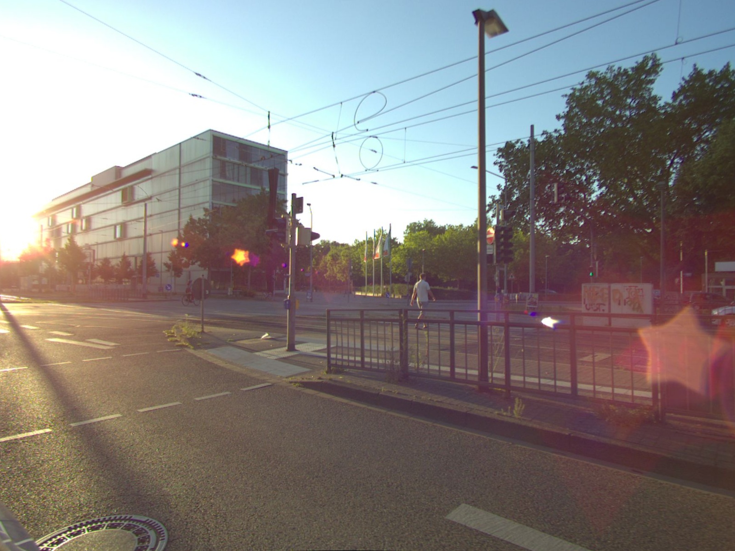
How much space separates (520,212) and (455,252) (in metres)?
39.1

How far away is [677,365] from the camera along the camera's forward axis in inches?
306

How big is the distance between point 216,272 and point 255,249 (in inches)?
793

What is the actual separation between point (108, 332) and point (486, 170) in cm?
1171

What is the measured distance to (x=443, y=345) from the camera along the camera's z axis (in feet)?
32.0

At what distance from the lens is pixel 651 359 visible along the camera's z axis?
8253 millimetres

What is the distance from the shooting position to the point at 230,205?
251ft

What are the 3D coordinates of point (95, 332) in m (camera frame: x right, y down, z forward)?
(-7.79, 1.58, 12.85)

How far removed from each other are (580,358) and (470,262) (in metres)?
71.3

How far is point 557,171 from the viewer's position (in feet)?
111

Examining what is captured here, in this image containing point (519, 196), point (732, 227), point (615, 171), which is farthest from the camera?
point (519, 196)

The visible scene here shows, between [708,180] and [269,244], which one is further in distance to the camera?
[269,244]

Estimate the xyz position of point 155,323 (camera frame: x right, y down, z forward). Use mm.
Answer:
(-7435, 1633, 15769)

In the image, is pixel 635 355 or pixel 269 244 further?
pixel 269 244

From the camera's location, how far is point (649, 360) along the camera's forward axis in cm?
815

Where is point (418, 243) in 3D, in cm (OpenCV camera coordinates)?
(852, -535, 7800)

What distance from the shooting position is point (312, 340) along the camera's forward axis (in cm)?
1061

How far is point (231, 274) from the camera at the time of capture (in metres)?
76.4

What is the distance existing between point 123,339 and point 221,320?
233 inches

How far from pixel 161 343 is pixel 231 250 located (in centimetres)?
4436

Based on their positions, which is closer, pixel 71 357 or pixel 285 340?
pixel 71 357

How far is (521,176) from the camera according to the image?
34.1m

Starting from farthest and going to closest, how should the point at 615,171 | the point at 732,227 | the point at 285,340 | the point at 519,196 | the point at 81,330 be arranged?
the point at 519,196 > the point at 615,171 > the point at 732,227 > the point at 81,330 > the point at 285,340
